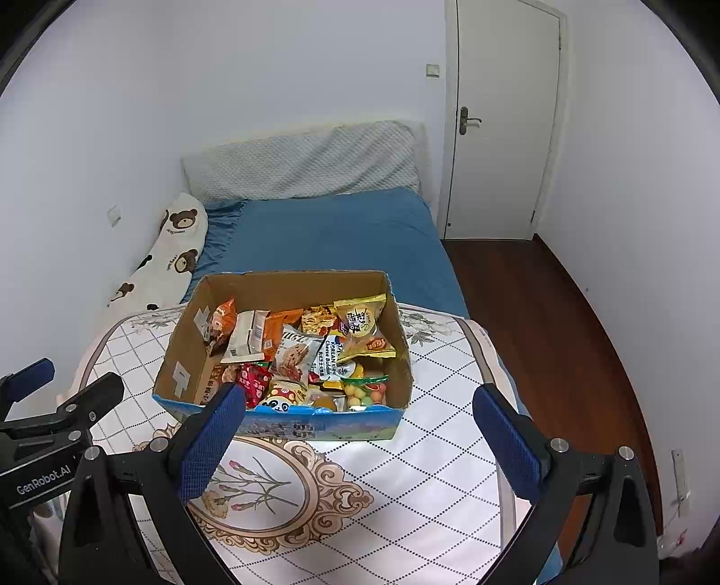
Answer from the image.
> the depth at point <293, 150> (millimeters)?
1440
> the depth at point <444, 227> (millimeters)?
1947
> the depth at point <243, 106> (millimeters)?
1236
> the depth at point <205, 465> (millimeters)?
71
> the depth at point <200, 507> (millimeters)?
286
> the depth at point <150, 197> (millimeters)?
1147
